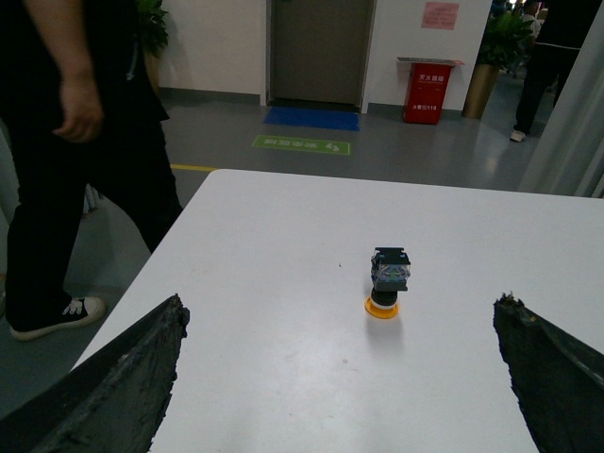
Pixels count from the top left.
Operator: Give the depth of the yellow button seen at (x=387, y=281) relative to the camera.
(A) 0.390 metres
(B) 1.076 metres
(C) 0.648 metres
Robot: A
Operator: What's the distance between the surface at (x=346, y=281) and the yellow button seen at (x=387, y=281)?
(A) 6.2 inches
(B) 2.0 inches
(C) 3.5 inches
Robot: C
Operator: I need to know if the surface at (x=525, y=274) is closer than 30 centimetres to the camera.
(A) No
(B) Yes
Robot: A
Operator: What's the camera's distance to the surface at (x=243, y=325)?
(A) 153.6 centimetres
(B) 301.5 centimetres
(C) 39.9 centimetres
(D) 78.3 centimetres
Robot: C
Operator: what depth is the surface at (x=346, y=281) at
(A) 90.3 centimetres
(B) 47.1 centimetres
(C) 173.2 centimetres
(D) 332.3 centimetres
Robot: B
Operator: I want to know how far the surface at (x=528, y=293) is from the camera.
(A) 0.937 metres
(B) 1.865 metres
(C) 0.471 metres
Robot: C
